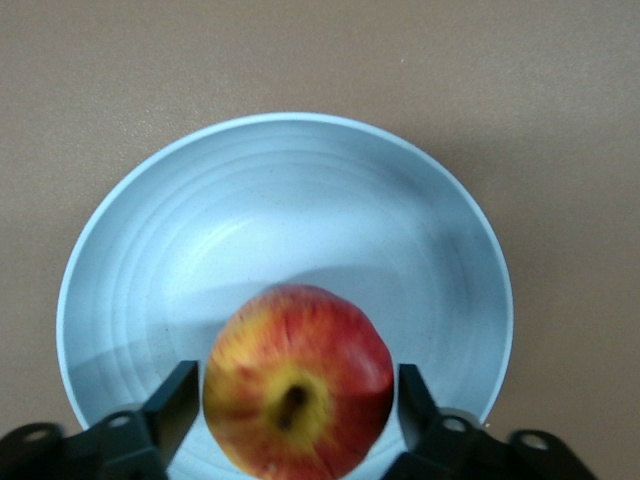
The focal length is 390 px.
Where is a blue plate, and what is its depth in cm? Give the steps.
Pixel: (256, 202)
Edge pixels: (65, 272), (505, 264)
Apparent size = √((505 - 65)² + (272 - 264)²) = 440 px
Real size ≈ 18.3 cm
Depth = focal length × real size / apparent size = 390 × 18.3 / 440 = 16.2 cm
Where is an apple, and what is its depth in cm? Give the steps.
Pixel: (298, 390)
Edge pixels: (204, 382), (393, 382)
Apparent size = 393 - 204 = 189 px
Real size ≈ 6.7 cm
Depth = focal length × real size / apparent size = 390 × 6.7 / 189 = 13.8 cm
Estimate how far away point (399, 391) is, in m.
0.147
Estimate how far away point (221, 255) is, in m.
0.180
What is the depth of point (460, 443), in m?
0.101
